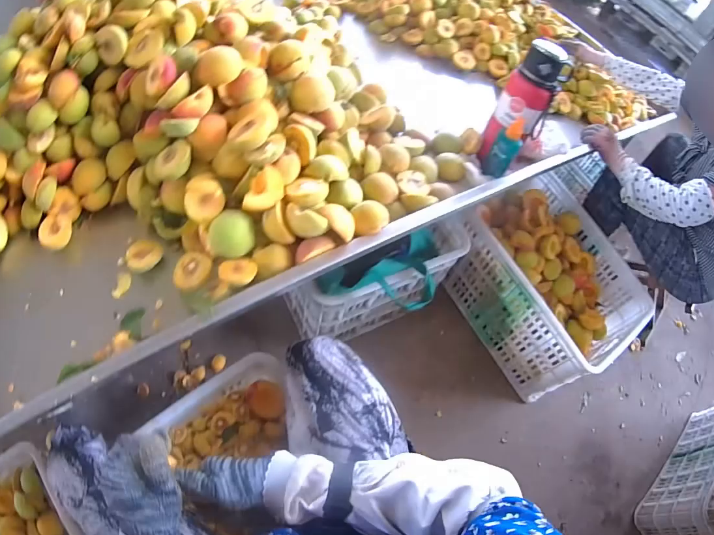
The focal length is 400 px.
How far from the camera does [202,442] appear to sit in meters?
0.600

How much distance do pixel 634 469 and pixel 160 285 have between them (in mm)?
1278

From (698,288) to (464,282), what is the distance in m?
0.685

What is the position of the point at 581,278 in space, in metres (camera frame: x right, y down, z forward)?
(0.614, 0.027, 0.980)

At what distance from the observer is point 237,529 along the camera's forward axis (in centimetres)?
56.1

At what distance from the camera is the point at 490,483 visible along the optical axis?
315mm

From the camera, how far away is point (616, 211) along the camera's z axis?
3.064 feet

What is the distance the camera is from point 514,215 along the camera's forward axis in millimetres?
996

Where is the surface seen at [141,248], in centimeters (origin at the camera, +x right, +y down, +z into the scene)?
(-32.1, -2.9, 53.5)

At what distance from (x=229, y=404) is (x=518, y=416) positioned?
0.720 metres

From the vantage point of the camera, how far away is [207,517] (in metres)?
0.568

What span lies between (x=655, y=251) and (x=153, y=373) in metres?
1.369

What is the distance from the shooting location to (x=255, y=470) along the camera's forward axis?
13.78 inches

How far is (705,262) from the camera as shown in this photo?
77.0cm

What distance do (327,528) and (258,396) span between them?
32.6 centimetres

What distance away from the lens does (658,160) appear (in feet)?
3.762

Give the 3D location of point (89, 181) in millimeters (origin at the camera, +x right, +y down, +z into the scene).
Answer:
(-465, -148, 569)

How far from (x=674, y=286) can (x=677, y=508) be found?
62.7 centimetres
